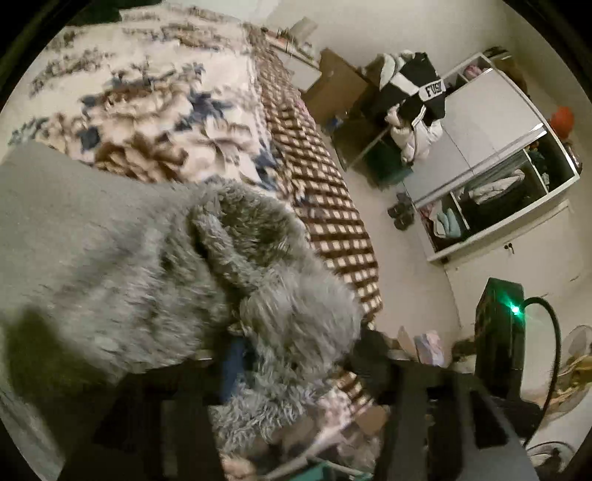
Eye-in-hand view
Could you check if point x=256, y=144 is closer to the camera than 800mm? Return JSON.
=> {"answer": true}
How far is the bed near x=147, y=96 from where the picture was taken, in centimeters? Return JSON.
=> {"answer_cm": 23.9}
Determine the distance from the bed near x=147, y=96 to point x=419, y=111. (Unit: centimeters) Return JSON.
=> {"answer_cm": 143.1}
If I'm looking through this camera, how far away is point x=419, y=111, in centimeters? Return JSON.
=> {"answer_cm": 106.9}
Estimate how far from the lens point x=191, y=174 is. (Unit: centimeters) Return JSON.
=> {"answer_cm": 24.8}
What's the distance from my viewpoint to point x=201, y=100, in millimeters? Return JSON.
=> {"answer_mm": 304}
